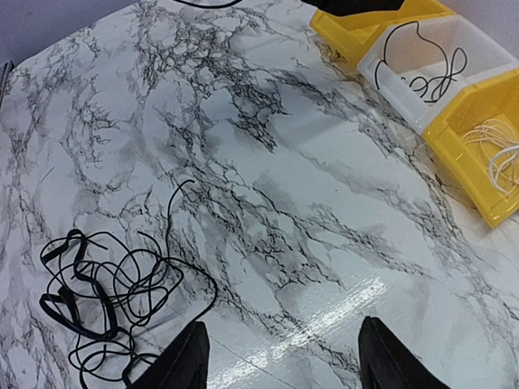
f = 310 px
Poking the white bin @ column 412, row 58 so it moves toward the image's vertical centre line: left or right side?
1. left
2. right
2
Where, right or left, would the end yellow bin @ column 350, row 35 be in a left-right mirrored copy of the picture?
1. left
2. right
1
